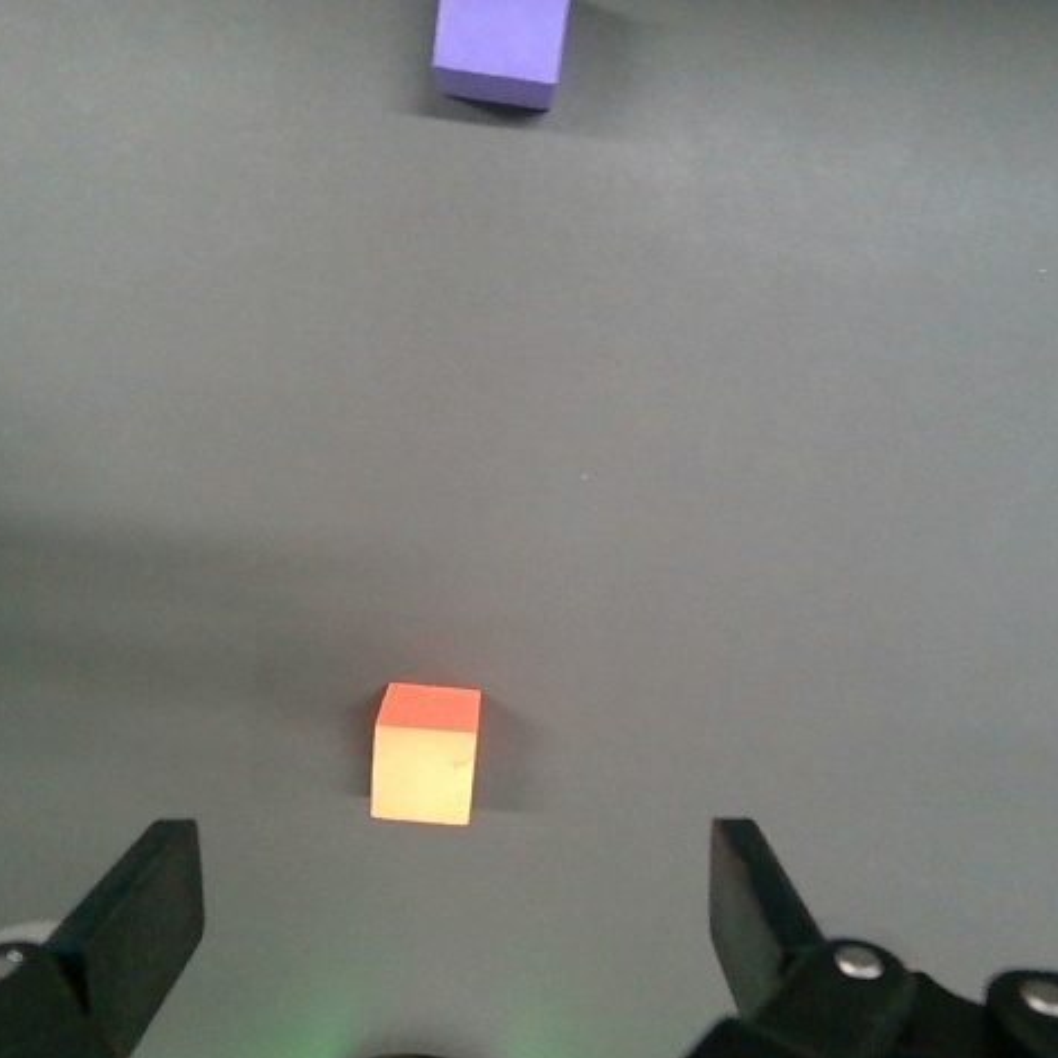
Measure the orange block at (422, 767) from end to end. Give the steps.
Physical span ~ 8.3 cm
Edge pixels: (417, 823), (430, 687)
Span in pixels = sqrt((430 - 417)**2 + (823 - 687)**2) = 137 px
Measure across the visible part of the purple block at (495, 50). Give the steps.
Physical span ~ 6.2 cm
Edge pixels: (435, 44), (562, 57)
Span in pixels = sqrt((562 - 435)**2 + (57 - 44)**2) = 128 px
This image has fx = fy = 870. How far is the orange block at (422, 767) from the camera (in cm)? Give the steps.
Distance = focal length * physical span / span in pixels = 870 * 8.3 / 137 = 52.7 cm
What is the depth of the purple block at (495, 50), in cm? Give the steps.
Distance = focal length * physical span / span in pixels = 870 * 6.2 / 128 = 42.1 cm
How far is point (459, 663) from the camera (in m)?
0.561
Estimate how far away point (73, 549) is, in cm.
54.5
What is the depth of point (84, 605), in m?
0.555
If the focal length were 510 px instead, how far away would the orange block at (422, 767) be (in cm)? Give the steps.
Distance = focal length * physical span / span in pixels = 510 * 8.3 / 137 = 30.9 cm
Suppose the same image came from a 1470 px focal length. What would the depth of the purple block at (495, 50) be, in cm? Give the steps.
Distance = focal length * physical span / span in pixels = 1470 * 6.2 / 128 = 71.2 cm
